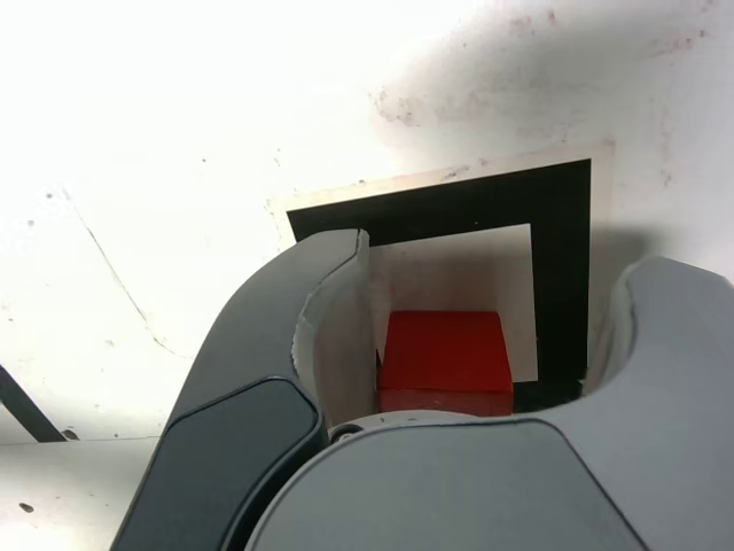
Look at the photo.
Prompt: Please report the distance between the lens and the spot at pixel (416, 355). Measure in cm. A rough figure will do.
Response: The depth is 15 centimeters.

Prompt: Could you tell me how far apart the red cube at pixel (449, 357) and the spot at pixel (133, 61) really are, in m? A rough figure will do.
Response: They're about 0.13 meters apart.

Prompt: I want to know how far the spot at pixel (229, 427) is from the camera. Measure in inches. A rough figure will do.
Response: Roughly 3 inches from the viewpoint.

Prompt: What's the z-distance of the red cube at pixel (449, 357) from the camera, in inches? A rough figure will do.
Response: About 6 inches.

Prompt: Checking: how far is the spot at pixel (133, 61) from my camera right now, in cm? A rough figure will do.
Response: It's 13 centimeters away.

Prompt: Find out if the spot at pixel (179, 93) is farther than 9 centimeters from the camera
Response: Yes

